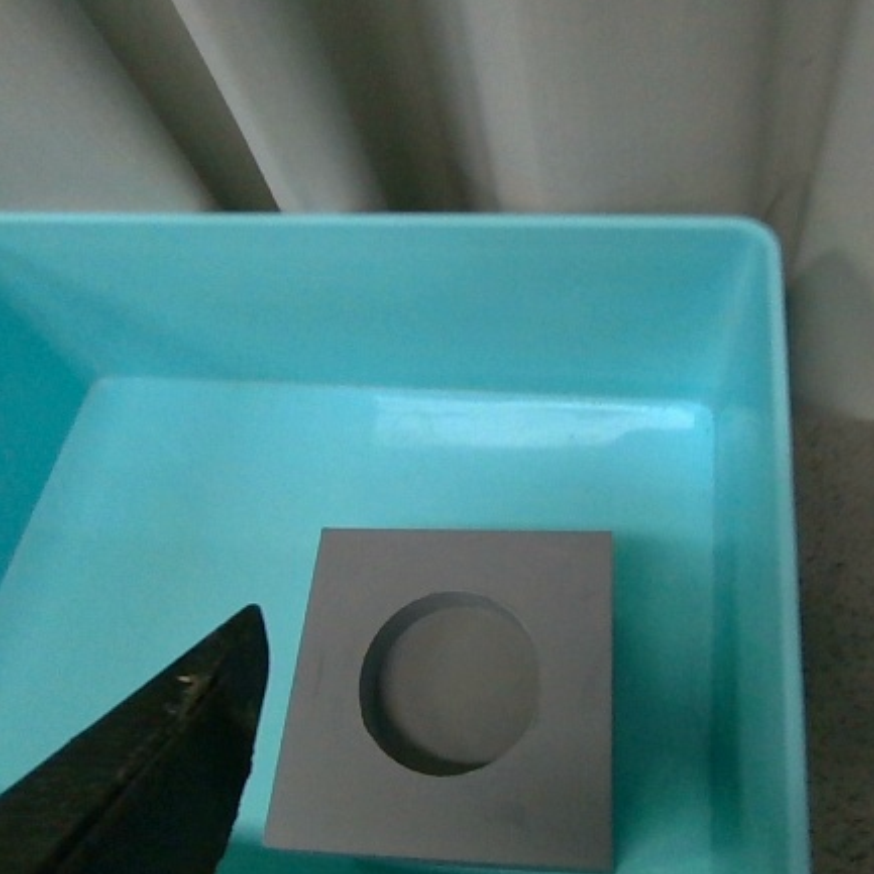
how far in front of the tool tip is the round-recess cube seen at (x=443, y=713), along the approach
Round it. Approximately 8 centimetres.
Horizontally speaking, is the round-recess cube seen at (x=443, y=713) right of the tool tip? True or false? false
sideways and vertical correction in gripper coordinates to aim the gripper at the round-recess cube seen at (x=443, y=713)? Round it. 3 centimetres left, 11 centimetres down.
